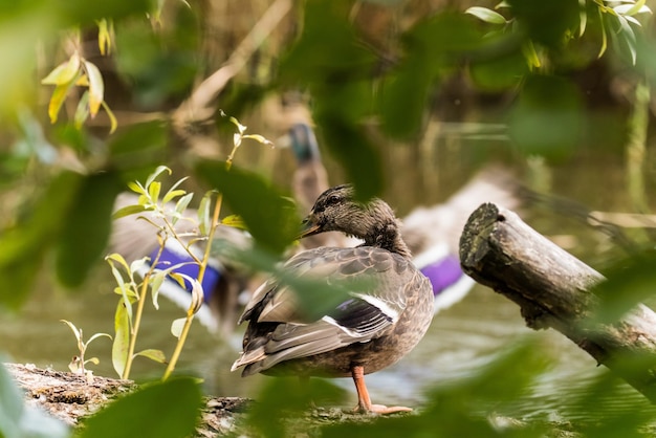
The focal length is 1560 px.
Given the spot at pixel x=189, y=110 and the thin plant stem @ x=199, y=275, return the one closer to the camera. Reply in plain English. -> The spot at pixel x=189, y=110, I think.
Which has the larger depth value, the spot at pixel x=558, y=59 or the green plant sprout @ x=156, y=276? Reply in plain English. -> I'd go with the green plant sprout @ x=156, y=276.
Tell me if the spot at pixel x=521, y=241 is beyond 1 m from the camera. True or false? -> True
How far back from the lens is the spot at pixel x=514, y=128? Reply in plain English. -> That's 1.20 m.
How far is it from the green plant sprout @ x=156, y=276 over to the thin plant stem @ x=199, y=275? Reply in plain English. -> About 0.07 m.
Please determine how far apart the spot at pixel x=521, y=241 and the spot at pixel x=514, y=128 are. Reply in plain English. -> It's about 1.06 m.
